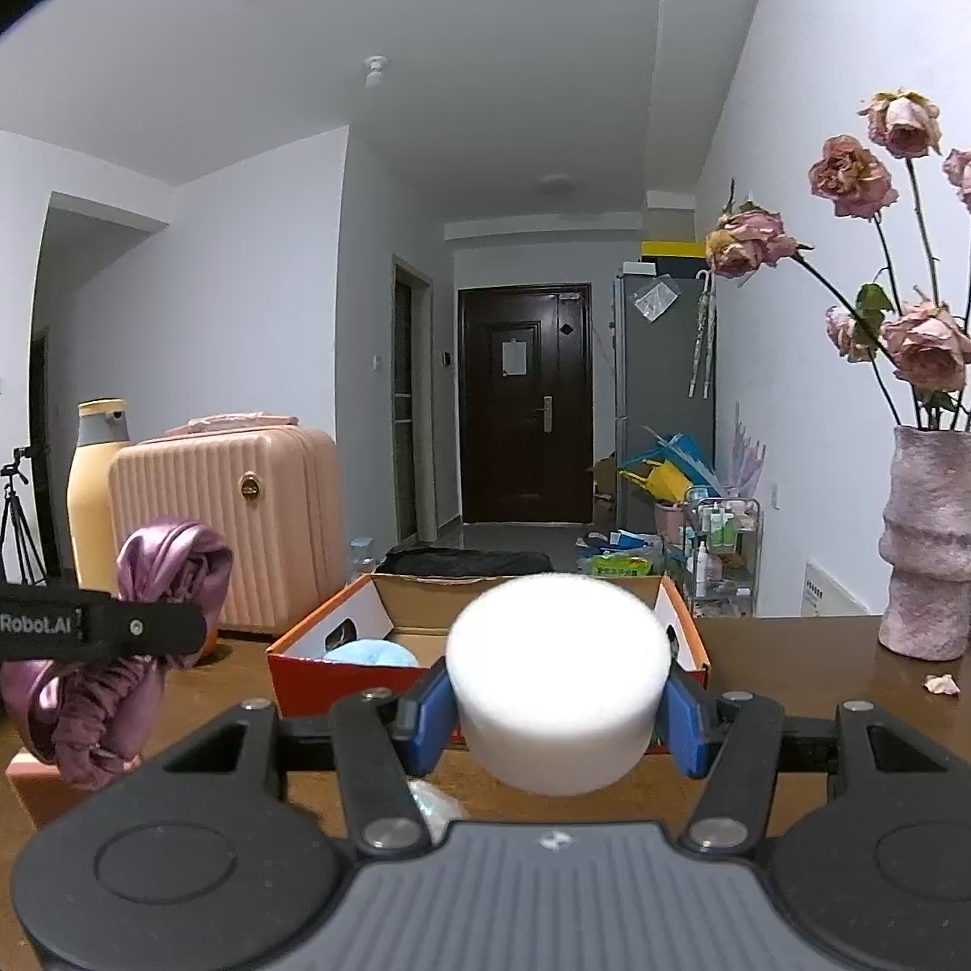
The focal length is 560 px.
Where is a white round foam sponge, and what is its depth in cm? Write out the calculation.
Location: (557, 673)
Opposite edges: (445, 652), (656, 712)
Span in pixels = √((656 - 445)² + (712 - 652)²) = 219 px
Real span ≈ 5.0 cm
Depth = focal length · real span / span in pixels = 560 · 5.0 / 219 = 12.8 cm
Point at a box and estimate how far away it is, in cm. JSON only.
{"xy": [318, 665], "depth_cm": 37.6}
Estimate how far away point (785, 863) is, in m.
0.049
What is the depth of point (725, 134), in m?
2.089
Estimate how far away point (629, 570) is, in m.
2.756
